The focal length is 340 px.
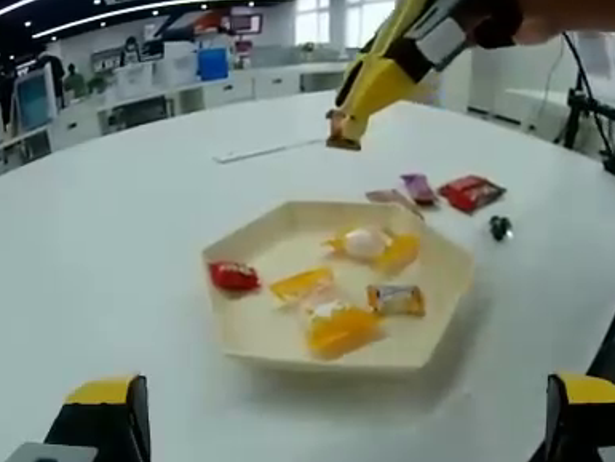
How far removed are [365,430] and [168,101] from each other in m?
3.382

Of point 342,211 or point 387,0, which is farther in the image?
point 387,0

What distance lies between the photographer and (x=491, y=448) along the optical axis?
145mm

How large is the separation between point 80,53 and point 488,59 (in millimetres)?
6939

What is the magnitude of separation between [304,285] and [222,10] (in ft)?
22.992

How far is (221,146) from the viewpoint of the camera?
67.0 cm

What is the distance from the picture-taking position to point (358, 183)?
47.2 cm

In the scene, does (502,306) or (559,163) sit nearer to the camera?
(502,306)

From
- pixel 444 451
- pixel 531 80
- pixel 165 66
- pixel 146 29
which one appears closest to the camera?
pixel 444 451

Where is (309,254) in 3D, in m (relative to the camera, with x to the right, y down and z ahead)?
(0.001, 0.022, 0.315)

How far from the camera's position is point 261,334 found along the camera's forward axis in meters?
0.233

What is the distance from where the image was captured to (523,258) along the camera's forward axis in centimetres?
30.1

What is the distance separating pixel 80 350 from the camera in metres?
0.220

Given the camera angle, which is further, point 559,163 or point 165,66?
point 165,66

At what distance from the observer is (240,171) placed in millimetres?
530

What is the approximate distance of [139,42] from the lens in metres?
5.197

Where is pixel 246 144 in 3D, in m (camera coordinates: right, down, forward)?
(-0.125, -0.175, 0.665)

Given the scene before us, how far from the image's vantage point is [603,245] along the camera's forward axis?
0.308 metres

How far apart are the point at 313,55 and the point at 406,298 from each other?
447.0 cm

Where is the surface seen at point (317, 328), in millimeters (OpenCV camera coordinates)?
(6, 64, 217)

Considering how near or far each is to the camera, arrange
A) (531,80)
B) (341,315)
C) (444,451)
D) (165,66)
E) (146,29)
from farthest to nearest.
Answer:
(146,29) → (531,80) → (165,66) → (341,315) → (444,451)

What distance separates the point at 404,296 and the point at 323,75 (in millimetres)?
3454

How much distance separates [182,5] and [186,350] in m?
7.179
